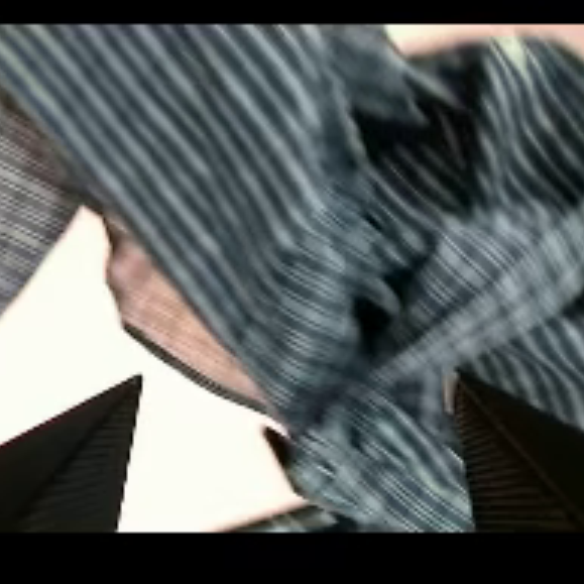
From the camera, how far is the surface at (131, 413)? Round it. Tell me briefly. The surface at (131, 413) is at a depth of 13 cm.
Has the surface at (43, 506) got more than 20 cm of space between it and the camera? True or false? false
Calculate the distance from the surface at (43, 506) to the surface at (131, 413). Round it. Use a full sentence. Going straight from the surface at (43, 506) to the surface at (131, 413) covers 4 cm.
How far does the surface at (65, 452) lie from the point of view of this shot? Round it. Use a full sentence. The camera is separated from the surface at (65, 452) by 10 cm.
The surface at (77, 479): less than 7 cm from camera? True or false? false
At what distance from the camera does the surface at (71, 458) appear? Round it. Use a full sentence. In this image, the depth of the surface at (71, 458) is roughly 10 cm.
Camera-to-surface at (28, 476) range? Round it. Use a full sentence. The range from the camera to the surface at (28, 476) is 9 cm.
